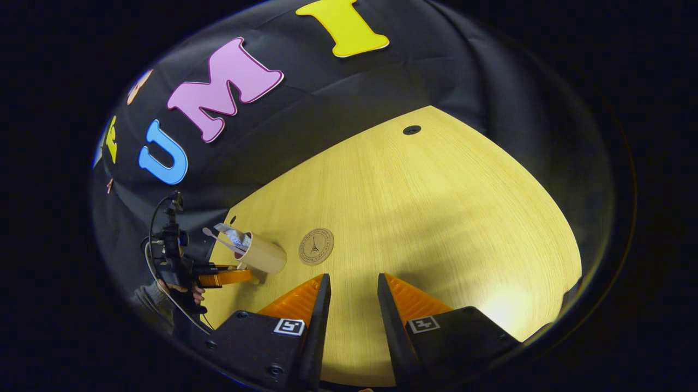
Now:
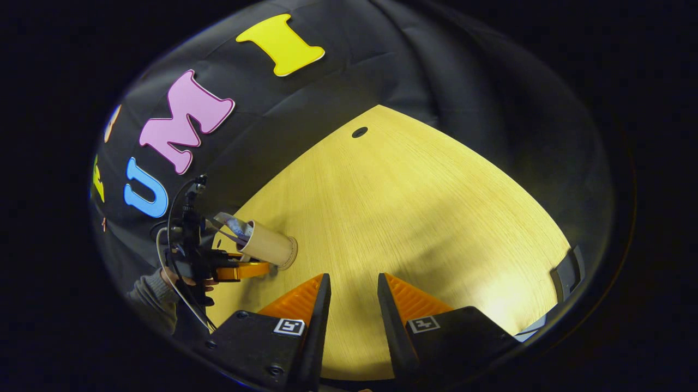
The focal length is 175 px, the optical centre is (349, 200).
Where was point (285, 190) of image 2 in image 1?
[321, 175]
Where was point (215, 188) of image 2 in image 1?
[242, 161]
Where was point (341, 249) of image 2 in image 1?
[383, 249]
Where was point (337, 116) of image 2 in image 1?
[388, 109]
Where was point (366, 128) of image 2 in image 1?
[419, 127]
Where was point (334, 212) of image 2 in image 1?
[379, 208]
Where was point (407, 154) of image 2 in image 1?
[464, 162]
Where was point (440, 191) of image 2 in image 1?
[495, 206]
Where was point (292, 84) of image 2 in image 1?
[348, 68]
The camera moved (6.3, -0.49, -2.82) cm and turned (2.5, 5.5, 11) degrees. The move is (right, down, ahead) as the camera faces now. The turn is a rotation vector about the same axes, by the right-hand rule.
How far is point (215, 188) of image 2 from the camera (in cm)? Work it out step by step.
Same point in image 1: (242, 161)
Lens distortion: too large to triangulate
Depth by eye ≈ 60.3 cm
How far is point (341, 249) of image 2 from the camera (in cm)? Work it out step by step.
Same point in image 1: (383, 249)
Lens distortion: too large to triangulate
Depth by eye ≈ 30.2 cm
